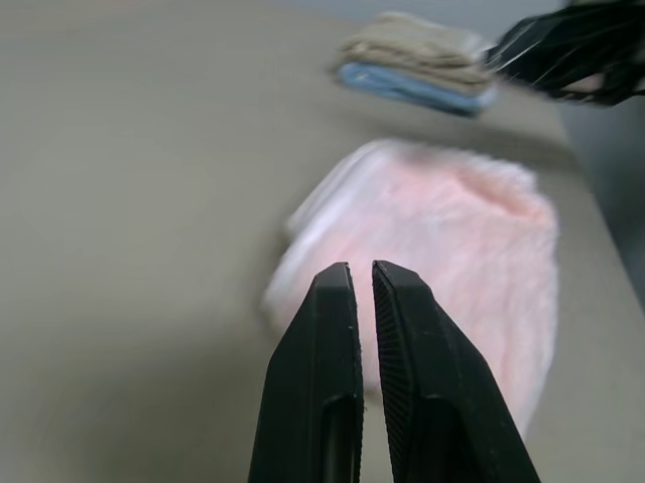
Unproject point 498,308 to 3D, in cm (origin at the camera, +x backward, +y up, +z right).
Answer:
(-17.6, -2.9, 7.8)

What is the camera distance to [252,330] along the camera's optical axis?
17.5cm

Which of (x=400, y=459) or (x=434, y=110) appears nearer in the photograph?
(x=400, y=459)

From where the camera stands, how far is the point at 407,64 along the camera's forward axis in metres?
0.425

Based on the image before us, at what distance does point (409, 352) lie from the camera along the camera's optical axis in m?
0.065

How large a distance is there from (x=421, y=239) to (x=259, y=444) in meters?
0.147

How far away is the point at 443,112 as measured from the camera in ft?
1.370

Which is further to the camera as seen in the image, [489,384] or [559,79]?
[559,79]

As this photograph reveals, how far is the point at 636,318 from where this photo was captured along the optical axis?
226 mm

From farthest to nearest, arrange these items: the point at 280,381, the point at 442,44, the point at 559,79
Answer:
the point at 442,44, the point at 559,79, the point at 280,381

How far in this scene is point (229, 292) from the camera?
0.623 feet

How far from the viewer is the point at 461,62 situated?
405 mm

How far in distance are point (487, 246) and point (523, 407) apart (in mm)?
78

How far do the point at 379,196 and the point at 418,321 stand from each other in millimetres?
147

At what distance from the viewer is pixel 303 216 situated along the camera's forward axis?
0.680ft

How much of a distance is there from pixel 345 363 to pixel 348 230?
0.403ft

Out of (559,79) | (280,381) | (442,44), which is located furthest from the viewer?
(442,44)

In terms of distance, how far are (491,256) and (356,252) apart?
7.3cm

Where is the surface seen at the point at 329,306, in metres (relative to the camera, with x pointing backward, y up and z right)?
(-0.074, -0.012, 0.001)

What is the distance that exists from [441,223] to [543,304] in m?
0.061

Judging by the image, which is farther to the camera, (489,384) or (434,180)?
(434,180)

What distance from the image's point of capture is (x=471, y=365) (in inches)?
2.55

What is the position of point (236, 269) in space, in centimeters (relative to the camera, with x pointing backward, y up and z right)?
(-20.1, -1.3, -4.4)
